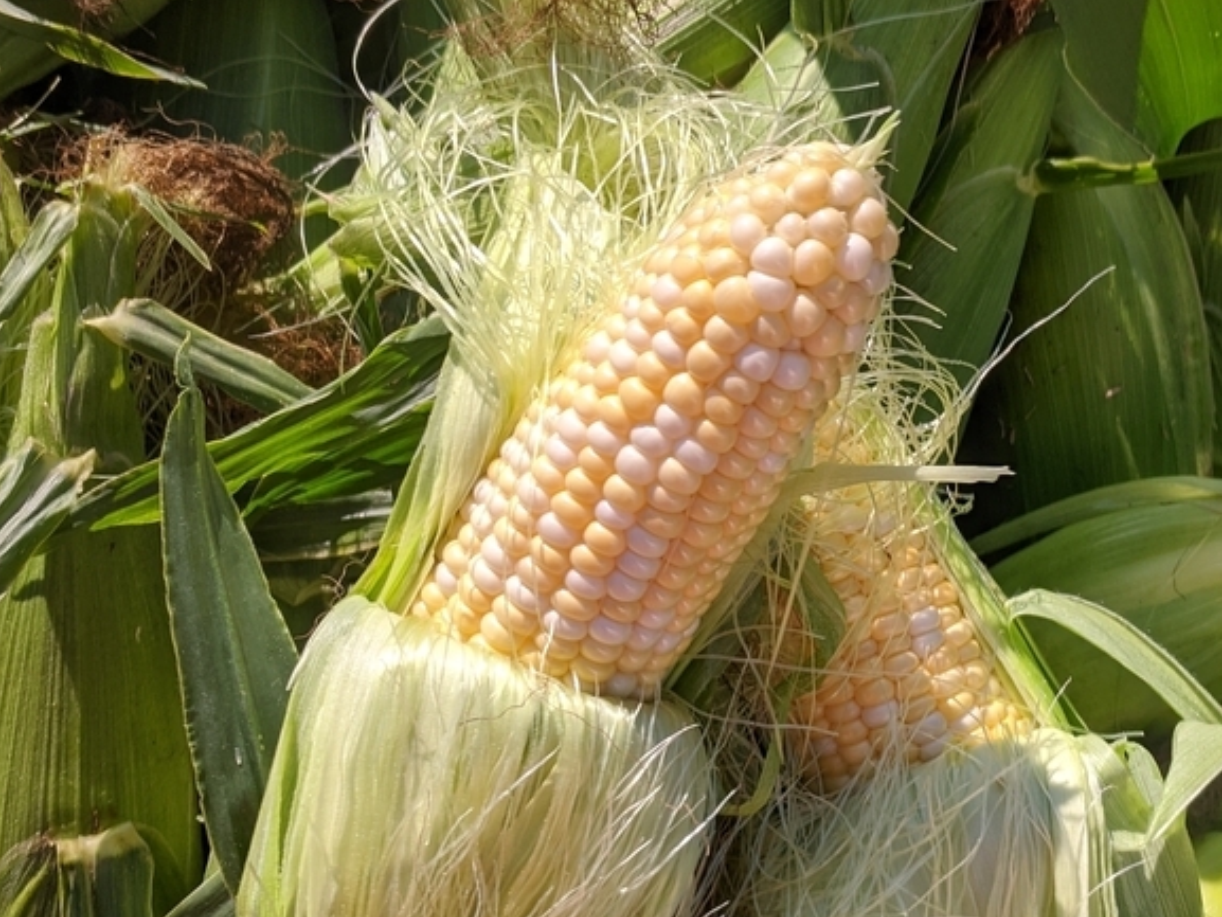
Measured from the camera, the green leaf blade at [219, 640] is 37.1cm away.
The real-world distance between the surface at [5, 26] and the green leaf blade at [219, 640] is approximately 15.2cm.
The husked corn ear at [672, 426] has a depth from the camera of 33.7cm.
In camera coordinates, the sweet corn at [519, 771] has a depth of 35.3cm.
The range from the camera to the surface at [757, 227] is 33.0cm.
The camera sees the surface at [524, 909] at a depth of 36.2cm.
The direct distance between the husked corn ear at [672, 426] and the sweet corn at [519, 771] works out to 6.1cm.
